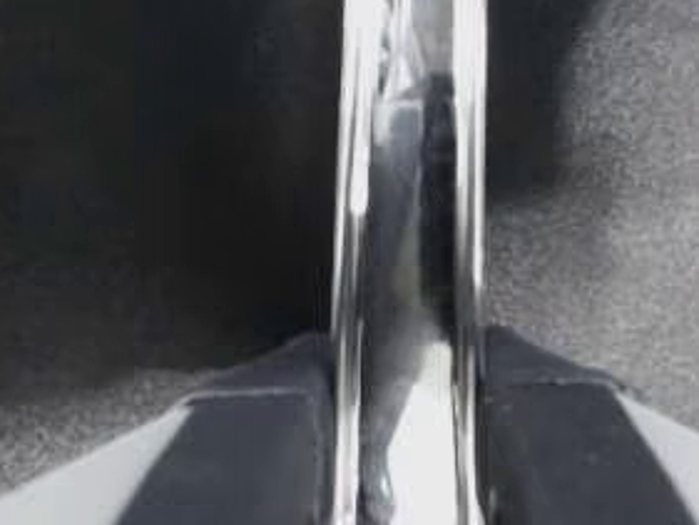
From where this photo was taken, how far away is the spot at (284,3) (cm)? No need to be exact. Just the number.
15
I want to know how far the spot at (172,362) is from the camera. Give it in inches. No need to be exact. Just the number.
6
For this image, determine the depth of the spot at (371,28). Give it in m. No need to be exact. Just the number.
0.14
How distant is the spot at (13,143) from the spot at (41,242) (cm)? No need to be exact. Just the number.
1
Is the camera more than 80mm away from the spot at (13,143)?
yes
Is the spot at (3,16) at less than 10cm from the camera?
no
